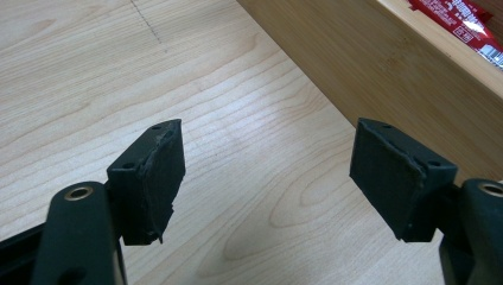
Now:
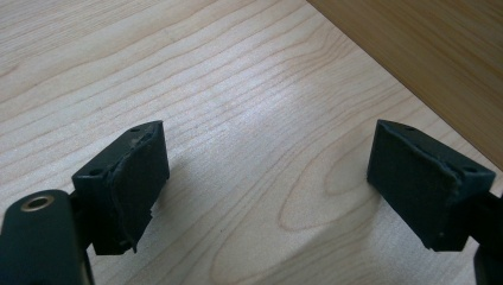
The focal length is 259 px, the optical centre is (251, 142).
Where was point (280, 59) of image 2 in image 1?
[275, 109]
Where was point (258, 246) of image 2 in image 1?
[254, 236]
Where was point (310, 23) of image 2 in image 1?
[298, 82]
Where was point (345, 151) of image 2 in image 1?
[316, 177]
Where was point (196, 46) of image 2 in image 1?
[216, 96]
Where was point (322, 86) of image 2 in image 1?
[303, 130]
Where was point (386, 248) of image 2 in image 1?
[337, 242]
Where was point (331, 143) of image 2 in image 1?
[307, 170]
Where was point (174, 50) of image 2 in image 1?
[201, 97]
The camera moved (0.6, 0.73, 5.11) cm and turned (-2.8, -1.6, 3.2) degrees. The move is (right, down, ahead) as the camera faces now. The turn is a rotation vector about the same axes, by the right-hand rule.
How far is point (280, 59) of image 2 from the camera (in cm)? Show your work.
In image 1: (275, 109)
Lens distortion: small
Corrected for the turn = (275, 109) rotated by (2.8, 1.6, -3.2) degrees = (280, 94)
Shift in y = 94 - 59 = 35 px
Pixels from centre = 94 - 142 = -48 px
Depth = (focal length · move down - pixels from centre · move ahead) / shift = (259 · 0.73 - (-48) · 5.11) / 35 = (189.07 - (-245.28)) / 35 = 434.35 / 35 = 12.4 cm
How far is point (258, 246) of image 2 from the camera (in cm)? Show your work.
In image 1: (254, 236)
Lens distortion: small
Corrected for the turn = (254, 236) rotated by (2.8, 1.6, -3.2) degrees = (266, 221)
Shift in y = 221 - 246 = -25 px
Pixels from centre = 221 - 142 = 79 px
Depth = (focal length · move down - pixels from centre · move ahead) / shift = (259 · 0.73 - 79 · 5.11) / (-25) = (189.07 - 403.69) / (-25) = -214.62 / (-25) = 8.6 cm
